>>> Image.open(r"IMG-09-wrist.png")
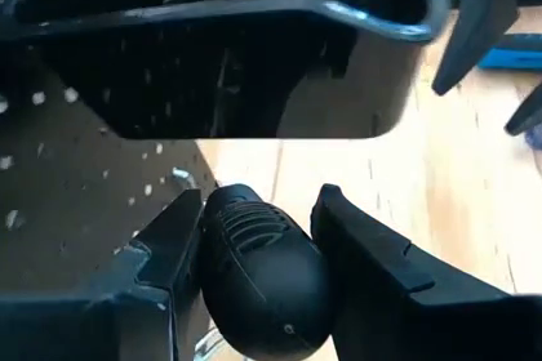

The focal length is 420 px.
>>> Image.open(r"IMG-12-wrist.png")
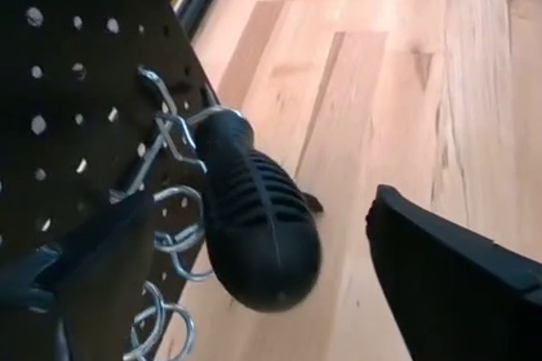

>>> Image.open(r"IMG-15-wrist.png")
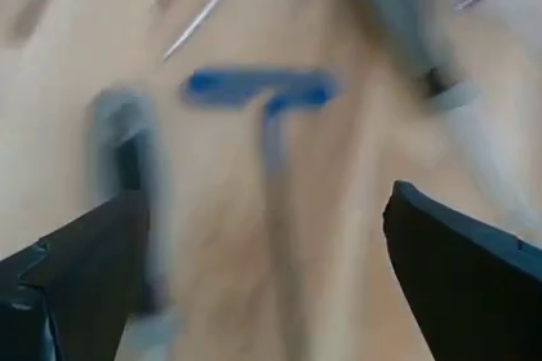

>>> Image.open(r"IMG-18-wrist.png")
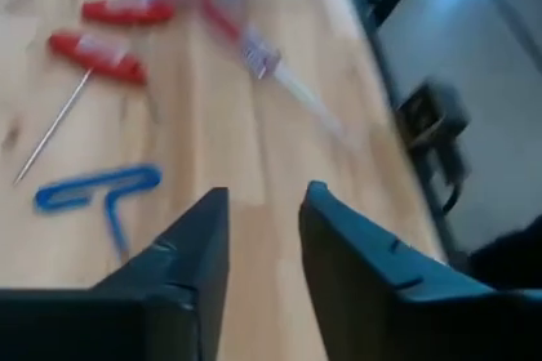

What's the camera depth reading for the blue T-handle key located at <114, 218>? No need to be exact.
26 centimeters
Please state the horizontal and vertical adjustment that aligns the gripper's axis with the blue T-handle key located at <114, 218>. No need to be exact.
left: 8 centimeters and down: 8 centimeters
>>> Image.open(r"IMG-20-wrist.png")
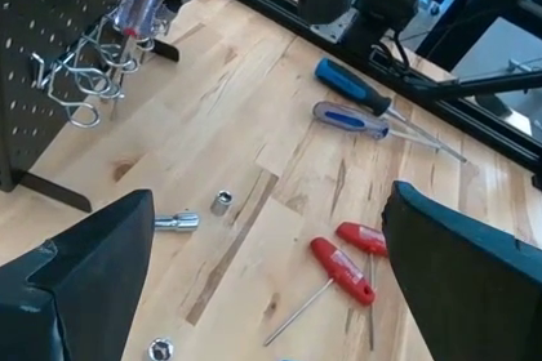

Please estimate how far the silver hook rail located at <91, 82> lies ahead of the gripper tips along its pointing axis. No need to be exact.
30 centimeters
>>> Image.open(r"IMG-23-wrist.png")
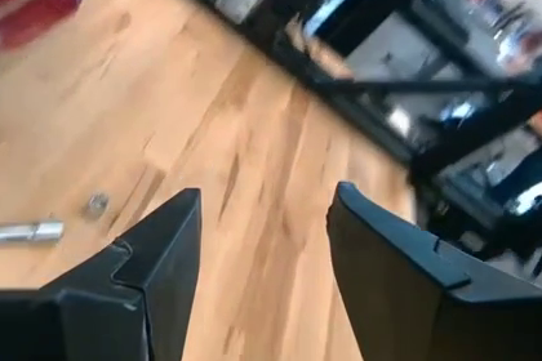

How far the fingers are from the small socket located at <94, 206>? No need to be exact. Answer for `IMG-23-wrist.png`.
28 centimeters
